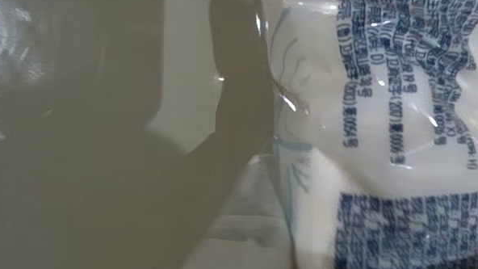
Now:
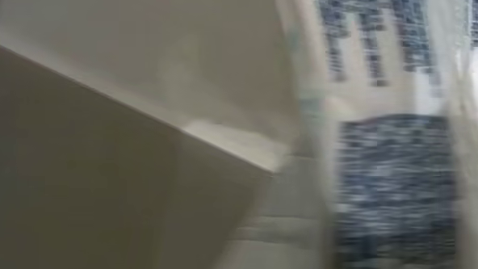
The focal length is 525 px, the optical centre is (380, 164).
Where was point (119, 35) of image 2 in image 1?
out of view
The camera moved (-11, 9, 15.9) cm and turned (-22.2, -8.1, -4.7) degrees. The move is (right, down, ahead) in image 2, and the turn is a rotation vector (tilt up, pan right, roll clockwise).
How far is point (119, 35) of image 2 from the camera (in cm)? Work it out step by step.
Same point in image 1: out of view, so can't triangulate
Depth ≈ 24.6 cm
